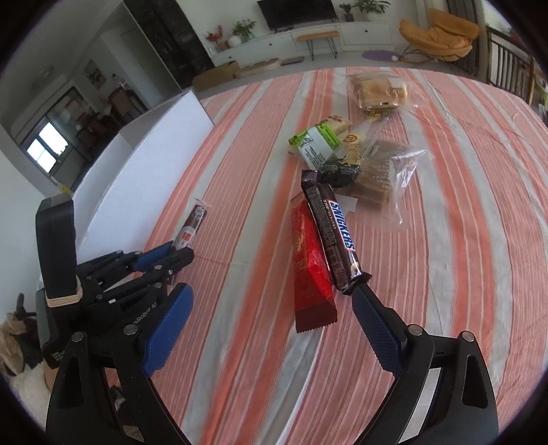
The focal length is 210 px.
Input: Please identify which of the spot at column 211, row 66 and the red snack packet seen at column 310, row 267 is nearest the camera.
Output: the red snack packet seen at column 310, row 267
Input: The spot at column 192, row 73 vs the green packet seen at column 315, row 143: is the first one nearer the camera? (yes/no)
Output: no
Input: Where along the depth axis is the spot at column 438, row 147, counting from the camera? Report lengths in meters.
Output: approximately 0.190 meters
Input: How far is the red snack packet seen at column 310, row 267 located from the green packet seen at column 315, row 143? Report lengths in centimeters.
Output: approximately 15.1 centimeters
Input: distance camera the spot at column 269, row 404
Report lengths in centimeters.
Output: approximately 12.7 centimeters
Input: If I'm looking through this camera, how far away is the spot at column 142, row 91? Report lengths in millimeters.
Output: approximately 2960 millimeters
